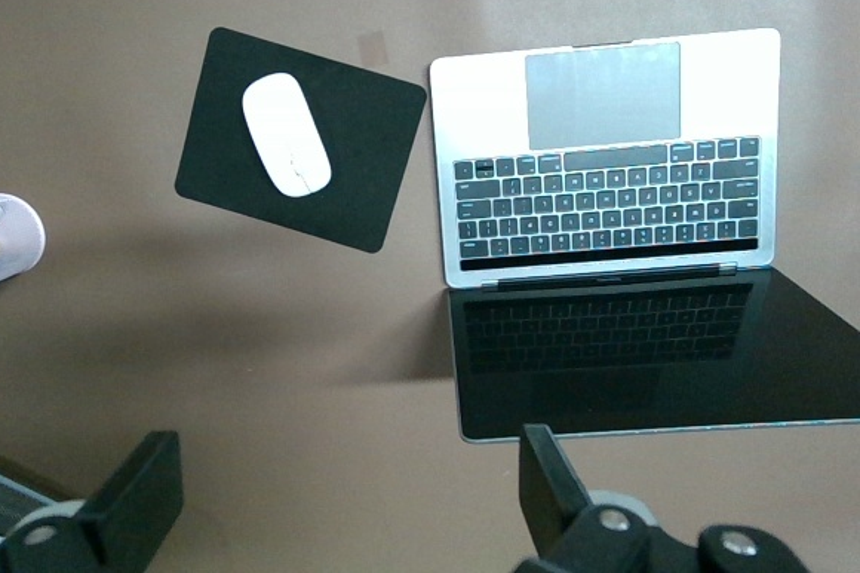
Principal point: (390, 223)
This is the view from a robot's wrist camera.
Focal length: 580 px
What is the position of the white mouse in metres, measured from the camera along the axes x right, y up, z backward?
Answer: (-0.099, 0.094, -0.510)
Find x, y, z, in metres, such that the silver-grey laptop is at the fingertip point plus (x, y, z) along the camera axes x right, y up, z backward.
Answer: (0.212, 0.118, -0.350)
